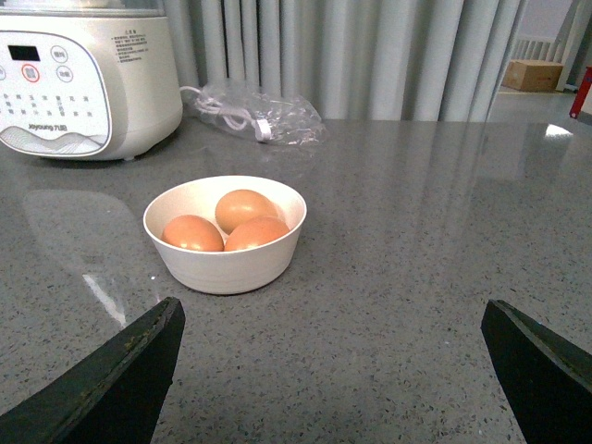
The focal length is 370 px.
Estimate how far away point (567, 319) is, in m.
0.246
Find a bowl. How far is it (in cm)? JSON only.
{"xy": [243, 270], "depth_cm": 23.9}
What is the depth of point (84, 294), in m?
0.259
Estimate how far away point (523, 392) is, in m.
0.084
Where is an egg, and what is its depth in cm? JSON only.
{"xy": [190, 231], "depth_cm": 25.3}
